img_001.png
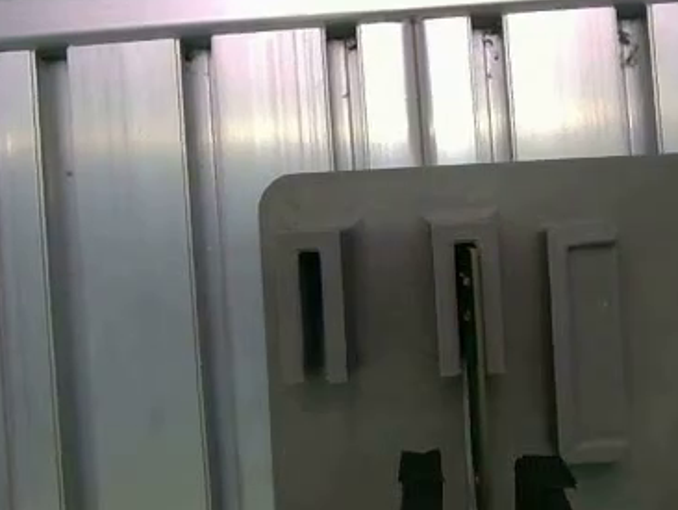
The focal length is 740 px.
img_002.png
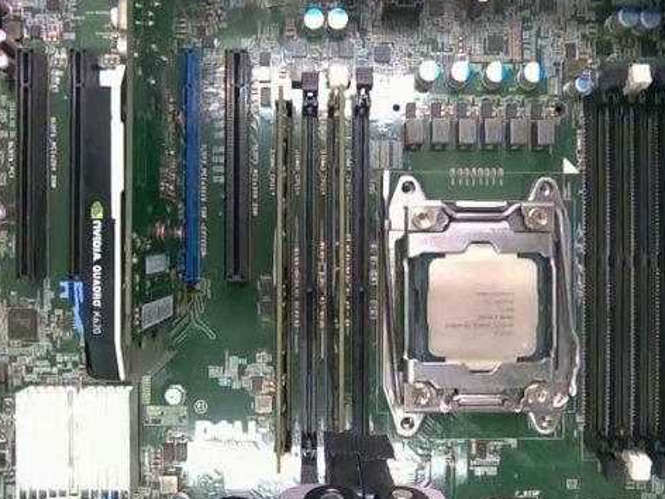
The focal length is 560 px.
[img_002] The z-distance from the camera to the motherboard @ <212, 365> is 223mm.
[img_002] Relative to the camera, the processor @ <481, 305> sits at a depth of 219mm.
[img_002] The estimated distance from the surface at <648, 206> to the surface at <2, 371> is 267mm.
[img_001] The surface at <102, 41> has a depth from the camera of 206mm.
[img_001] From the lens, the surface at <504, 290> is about 187mm away.
